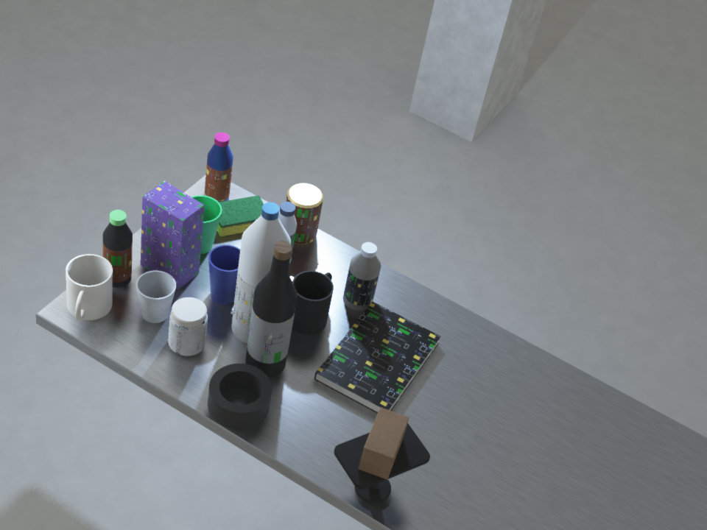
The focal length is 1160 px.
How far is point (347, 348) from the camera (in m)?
2.204
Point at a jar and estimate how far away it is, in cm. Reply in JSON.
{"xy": [188, 326], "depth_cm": 209.8}
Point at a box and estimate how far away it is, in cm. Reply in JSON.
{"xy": [383, 443], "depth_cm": 187.8}
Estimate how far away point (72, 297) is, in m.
2.151
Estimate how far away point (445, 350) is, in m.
2.266
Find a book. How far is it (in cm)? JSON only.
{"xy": [378, 358], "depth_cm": 219.7}
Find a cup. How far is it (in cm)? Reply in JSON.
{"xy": [155, 295], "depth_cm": 222.4}
